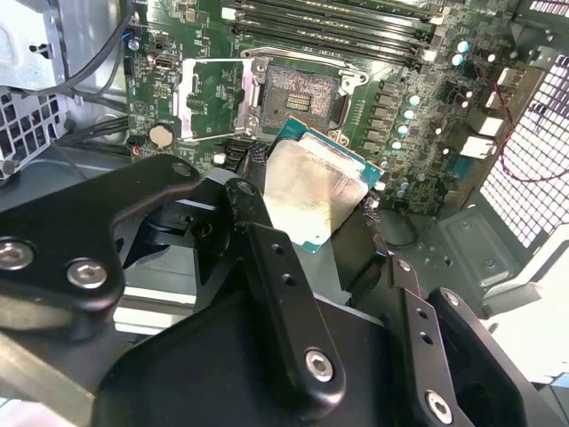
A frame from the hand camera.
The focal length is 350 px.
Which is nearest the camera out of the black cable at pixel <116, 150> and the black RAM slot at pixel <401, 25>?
black RAM slot
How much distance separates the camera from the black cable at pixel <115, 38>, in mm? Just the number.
240
